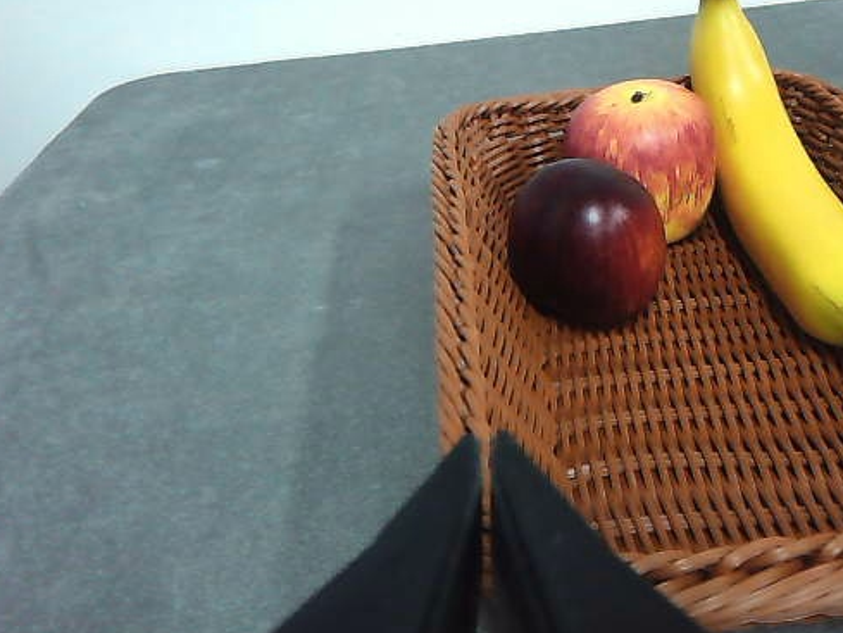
- Suppose the picture is spun 180°: on which side of the banana does the red-yellow apple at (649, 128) land, left or right?
- Right
- Does a push to the right in the image carry the banana away from or toward the red-yellow apple?
- Away from
- If fog creeps into the image from the bottom edge, which of the banana or the red-yellow apple is swallowed first?
- The banana
- Treated as a south-up map, would the banana lie to the north of the red-yellow apple?
- Yes
